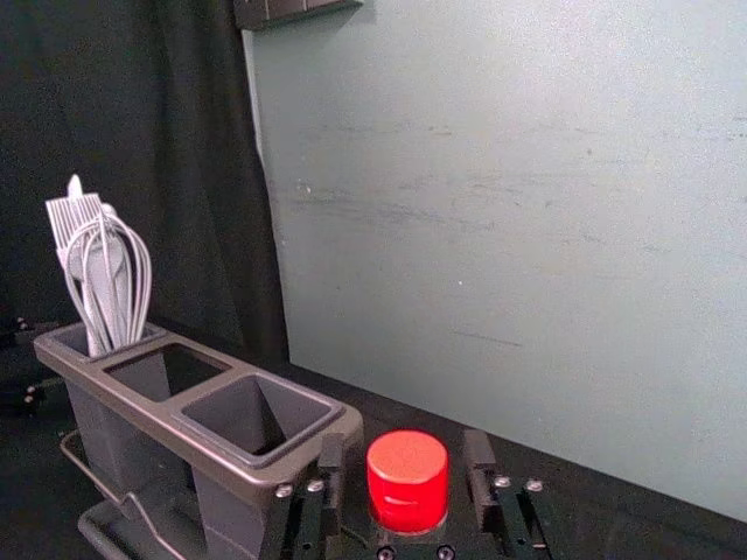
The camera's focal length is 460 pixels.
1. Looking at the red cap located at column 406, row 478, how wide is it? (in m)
My estimate is 0.029 m.
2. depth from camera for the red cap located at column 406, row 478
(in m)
Roughly 0.154 m from the viewpoint.
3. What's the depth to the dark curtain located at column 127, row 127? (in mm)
It's about 796 mm away.
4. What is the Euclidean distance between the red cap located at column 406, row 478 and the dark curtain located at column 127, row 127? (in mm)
approx 847 mm
